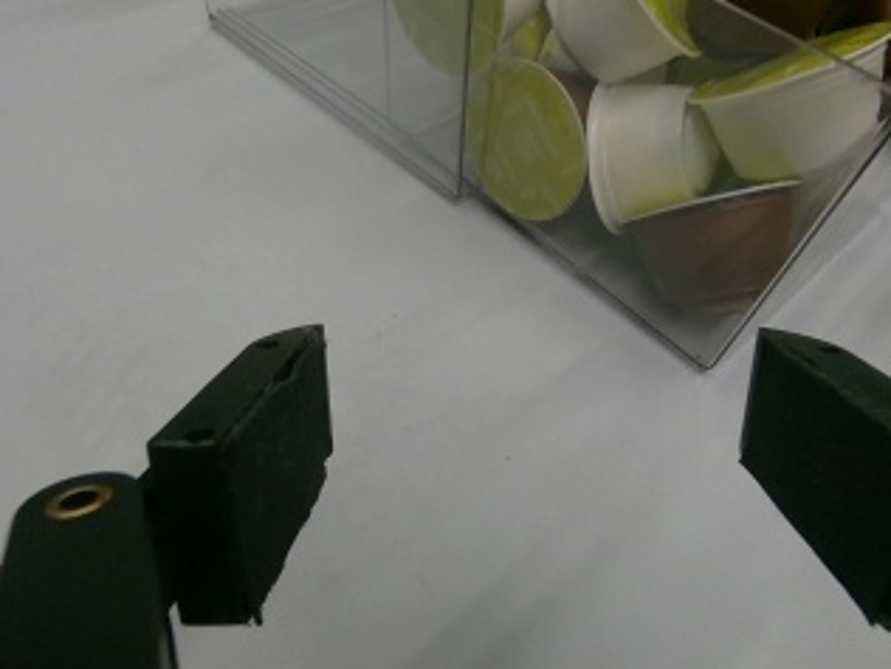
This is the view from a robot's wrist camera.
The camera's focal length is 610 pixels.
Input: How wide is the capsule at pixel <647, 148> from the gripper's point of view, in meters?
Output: 0.052 meters.
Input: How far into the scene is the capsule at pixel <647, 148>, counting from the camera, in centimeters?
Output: 23.3 centimeters.
